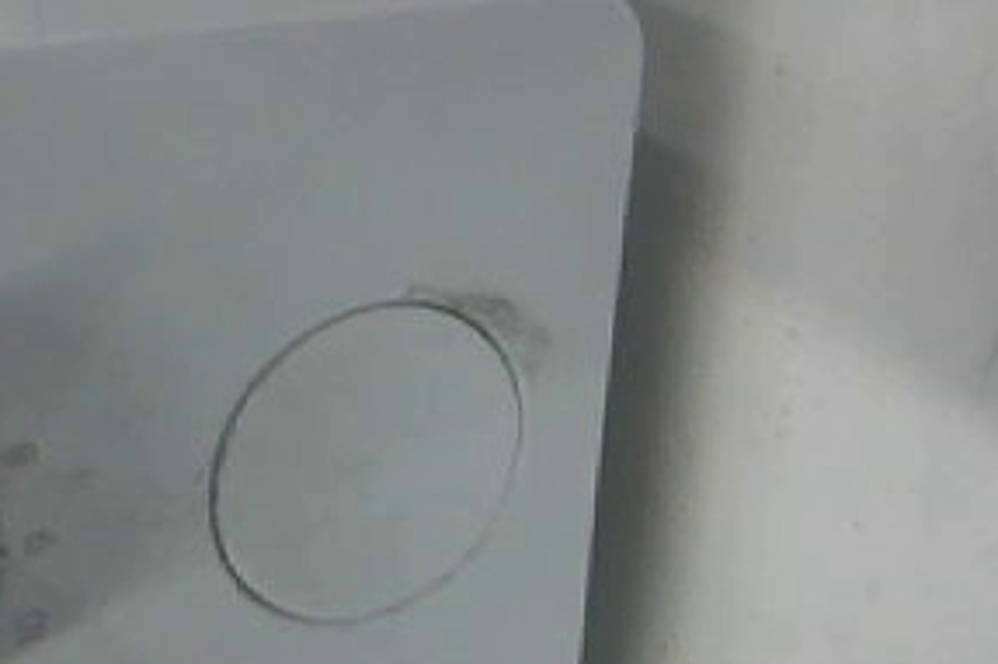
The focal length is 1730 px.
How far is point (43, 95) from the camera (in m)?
0.146
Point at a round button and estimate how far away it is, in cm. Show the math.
Position in the image: (366, 457)
Opposite edges: (231, 569), (506, 356)
Apparent size = sqrt((506 - 231)^2 + (569 - 356)^2) = 348 px
Actual size: about 3.5 cm
Depth = focal length * actual size / apparent size = 1730 * 3.5 / 348 = 17.4 cm
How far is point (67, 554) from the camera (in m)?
0.164
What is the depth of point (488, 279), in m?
0.172
